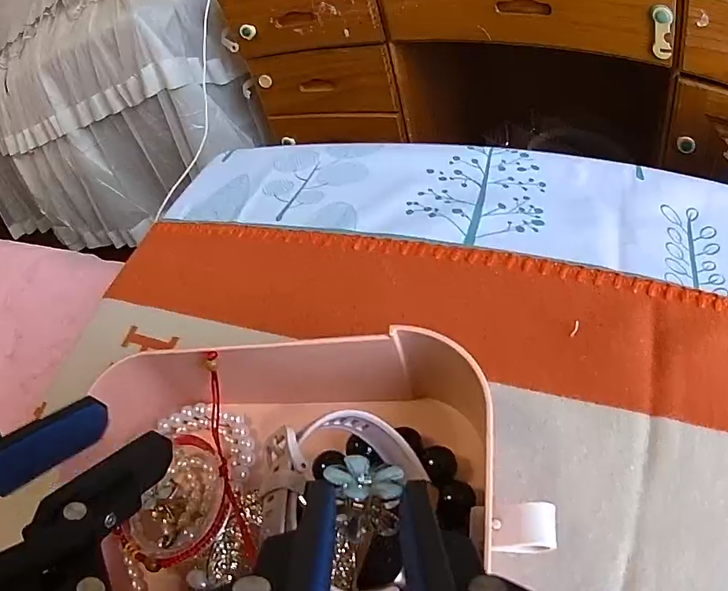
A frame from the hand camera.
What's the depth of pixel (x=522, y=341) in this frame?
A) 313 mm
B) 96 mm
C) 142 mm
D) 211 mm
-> D
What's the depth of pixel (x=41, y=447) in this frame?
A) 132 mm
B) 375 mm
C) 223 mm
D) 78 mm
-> A
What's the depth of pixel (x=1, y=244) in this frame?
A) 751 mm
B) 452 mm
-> A
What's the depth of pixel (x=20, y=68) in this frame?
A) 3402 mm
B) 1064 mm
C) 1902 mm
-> B
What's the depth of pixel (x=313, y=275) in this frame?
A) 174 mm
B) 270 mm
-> B
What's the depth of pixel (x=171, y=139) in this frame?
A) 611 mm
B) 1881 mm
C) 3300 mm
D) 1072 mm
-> D
